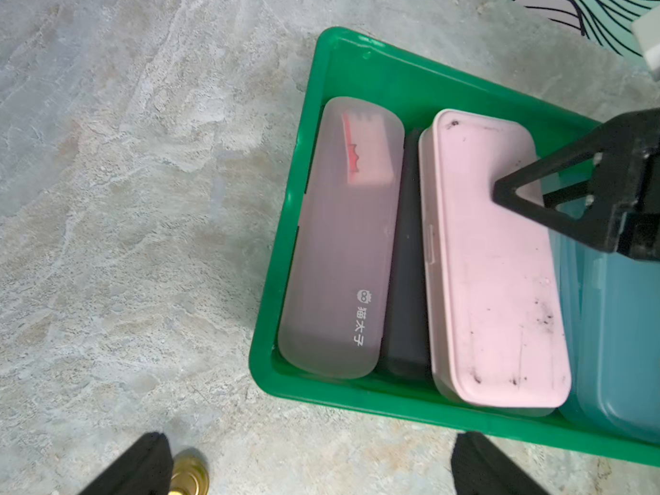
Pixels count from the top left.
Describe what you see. A green tray on a grey and beige marbled surface holds pink, dark and blue cases, with black gripper parts at the edges of the view.
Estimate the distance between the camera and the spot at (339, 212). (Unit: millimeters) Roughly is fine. 248
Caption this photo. Several slim cases sit in a green tray on a stone-patterned surface.
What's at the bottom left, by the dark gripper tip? A round, brass-coloured object
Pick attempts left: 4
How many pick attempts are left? There are 4 pick attempts left.
